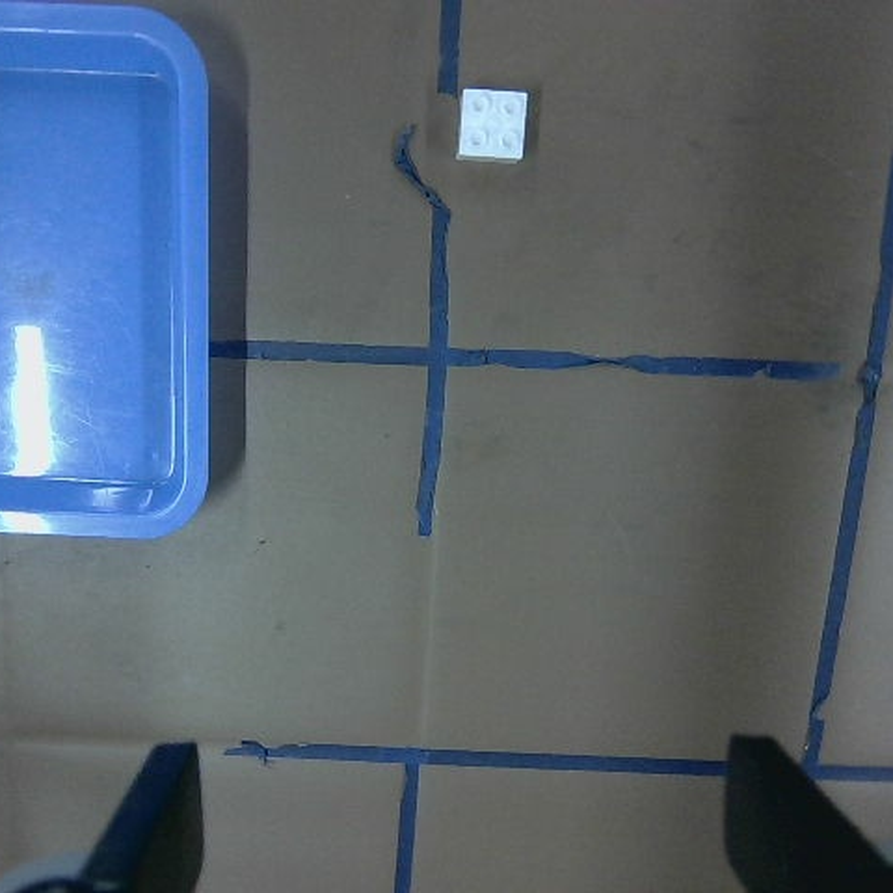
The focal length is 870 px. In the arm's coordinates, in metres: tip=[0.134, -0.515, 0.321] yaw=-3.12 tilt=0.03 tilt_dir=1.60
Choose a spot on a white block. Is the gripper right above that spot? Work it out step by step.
White block: at (492, 112)
Spot straight below the gripper: (417, 470)
Error right in the image ≈ 0.040 m
Error up in the image ≈ 0.183 m
Image right, in the arm's axes = (cos(yaw), sin(yaw)) = (cos(-3.12), sin(-3.12)) = (-1.000, -0.022)
Image up, in the arm's axes = (-sin(yaw), cos(yaw)) = (0.022, -1.000)
Move = error right × image right + error up × image up = 0.040 × (-1.000, -0.022) + 0.183 × (0.022, -1.000) = (-0.036, -0.184) m
Target = tip + move = (0.134, -0.515) + (-0.036, -0.184) = (0.098, -0.699) m
Length of the move = √((-0.036)² + (-0.184)²) = 0.187 m
Lined up (within 0.02 m)? 0.187 ≥ 0.02, so no
